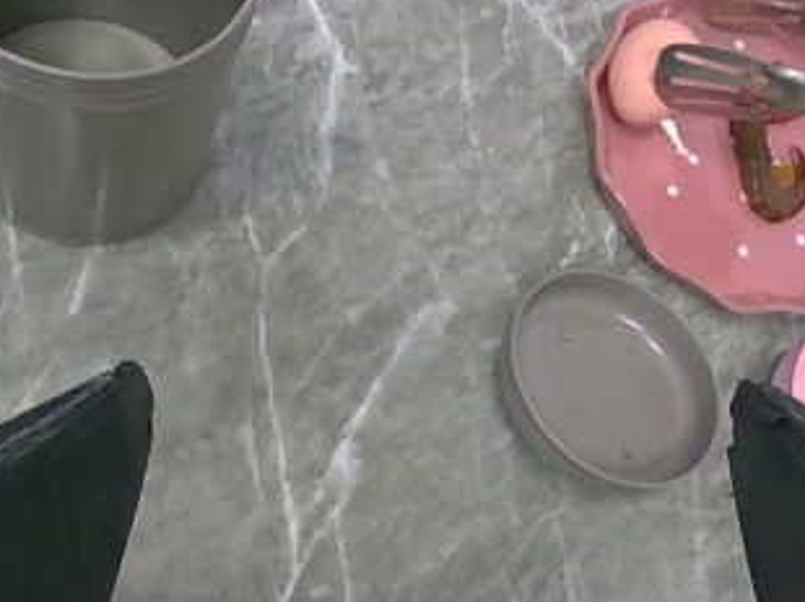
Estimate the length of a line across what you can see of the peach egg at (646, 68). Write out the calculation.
Real size ≈ 5.7 cm
Endpoints: (625, 122), (666, 18)
Size in pixels = √((666 - 625)² + (122 - 18)²) = 112 px
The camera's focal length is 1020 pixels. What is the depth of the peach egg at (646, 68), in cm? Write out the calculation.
Depth = focal length · real size / size in pixels = 1020 · 5.7 / 112 = 51.9 cm
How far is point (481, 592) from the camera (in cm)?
45.3
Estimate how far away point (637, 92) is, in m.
0.52
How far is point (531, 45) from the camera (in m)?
0.55
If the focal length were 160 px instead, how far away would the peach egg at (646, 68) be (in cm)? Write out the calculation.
Depth = focal length · real size / size in pixels = 160 · 5.7 / 112 = 8.1 cm
